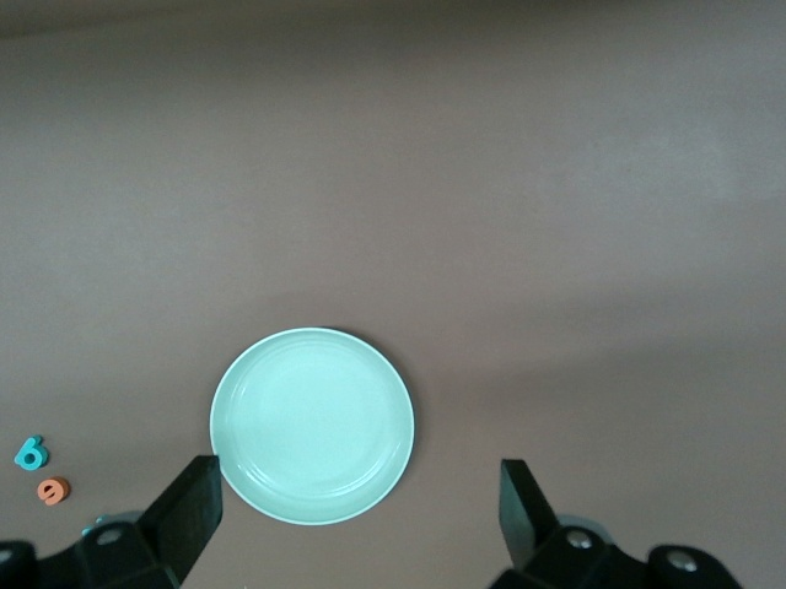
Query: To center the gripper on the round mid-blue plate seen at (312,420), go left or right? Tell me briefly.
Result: Easy: left.
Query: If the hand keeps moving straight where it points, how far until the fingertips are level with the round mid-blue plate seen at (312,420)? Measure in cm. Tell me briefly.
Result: 31.1 centimeters in the pointing direction.
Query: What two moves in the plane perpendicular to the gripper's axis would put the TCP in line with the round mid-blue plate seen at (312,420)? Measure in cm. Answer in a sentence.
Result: Shift 7.1 centimeters to the left and 10.3 centimeters down.
